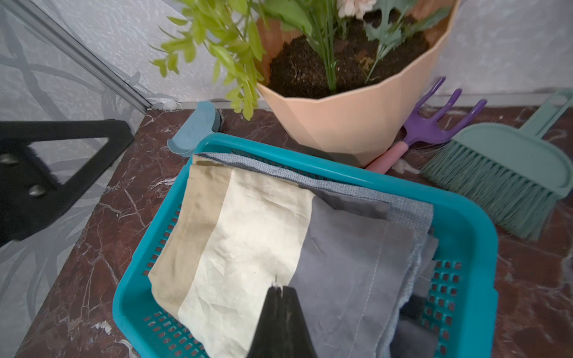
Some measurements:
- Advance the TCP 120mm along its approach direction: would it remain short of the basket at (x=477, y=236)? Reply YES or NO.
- NO
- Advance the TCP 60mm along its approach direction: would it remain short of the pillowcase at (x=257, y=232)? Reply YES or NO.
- YES
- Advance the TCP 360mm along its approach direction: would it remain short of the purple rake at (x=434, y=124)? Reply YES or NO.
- NO
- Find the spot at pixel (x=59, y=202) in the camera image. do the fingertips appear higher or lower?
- The fingertips are lower in the camera image.
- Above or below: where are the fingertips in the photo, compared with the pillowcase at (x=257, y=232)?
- The fingertips appear below the pillowcase at (x=257, y=232) in the photo.
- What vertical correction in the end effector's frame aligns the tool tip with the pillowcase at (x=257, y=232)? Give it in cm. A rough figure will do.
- The gripper should go 7cm down.
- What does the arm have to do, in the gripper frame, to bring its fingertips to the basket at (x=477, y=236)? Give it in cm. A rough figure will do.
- The gripper should go 16cm to the right, 2cm down and 7cm forward.
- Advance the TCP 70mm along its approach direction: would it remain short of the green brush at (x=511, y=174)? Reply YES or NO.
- YES
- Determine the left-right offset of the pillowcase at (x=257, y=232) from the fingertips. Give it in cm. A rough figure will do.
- That's 3cm to the left.
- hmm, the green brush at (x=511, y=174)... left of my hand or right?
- Easy: right.
